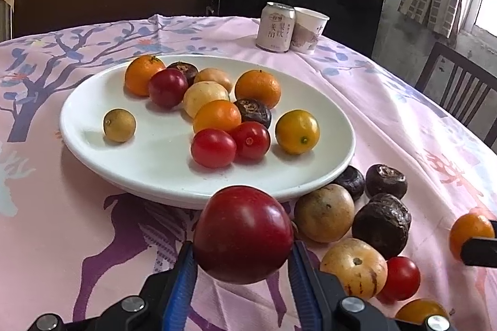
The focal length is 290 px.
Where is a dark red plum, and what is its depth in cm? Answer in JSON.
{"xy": [244, 234], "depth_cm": 10.2}
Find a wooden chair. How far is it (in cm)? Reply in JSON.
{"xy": [466, 98], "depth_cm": 74.1}
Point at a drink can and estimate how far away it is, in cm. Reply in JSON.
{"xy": [275, 26], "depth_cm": 47.6}
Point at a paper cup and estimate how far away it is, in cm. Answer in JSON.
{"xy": [309, 32], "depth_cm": 49.8}
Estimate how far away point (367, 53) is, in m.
1.459
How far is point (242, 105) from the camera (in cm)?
25.5
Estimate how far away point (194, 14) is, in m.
1.092
